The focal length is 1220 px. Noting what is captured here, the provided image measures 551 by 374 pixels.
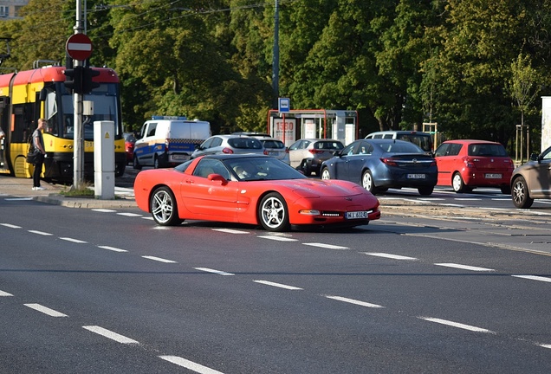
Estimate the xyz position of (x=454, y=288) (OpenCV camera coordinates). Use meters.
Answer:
(1.71, 0.97, 11.63)

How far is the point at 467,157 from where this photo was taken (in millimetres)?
33344

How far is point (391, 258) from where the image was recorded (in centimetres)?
1450

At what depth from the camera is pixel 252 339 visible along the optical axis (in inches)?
340

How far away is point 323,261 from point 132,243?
350 cm

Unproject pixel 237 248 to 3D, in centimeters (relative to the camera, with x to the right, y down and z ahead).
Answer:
(-49, 79, 1578)

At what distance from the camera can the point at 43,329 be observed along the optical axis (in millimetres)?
9133

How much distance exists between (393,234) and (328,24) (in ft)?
182

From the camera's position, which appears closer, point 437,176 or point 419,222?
point 419,222

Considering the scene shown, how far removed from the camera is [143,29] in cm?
6962

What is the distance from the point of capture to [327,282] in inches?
476

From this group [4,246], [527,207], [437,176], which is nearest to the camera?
[4,246]

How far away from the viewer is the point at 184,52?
6850 cm

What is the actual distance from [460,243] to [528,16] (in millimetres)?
47965

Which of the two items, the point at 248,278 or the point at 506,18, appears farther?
the point at 506,18

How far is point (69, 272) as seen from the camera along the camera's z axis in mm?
12992

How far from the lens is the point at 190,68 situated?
2689 inches

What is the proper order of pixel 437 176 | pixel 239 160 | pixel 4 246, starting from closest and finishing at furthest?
pixel 4 246
pixel 239 160
pixel 437 176

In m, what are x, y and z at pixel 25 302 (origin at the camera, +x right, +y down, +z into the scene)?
(-2.18, 1.01, 10.59)

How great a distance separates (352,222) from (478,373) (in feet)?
35.5

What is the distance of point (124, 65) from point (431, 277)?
58884 millimetres

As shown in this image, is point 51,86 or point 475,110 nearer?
point 51,86

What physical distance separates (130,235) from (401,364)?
10766 mm
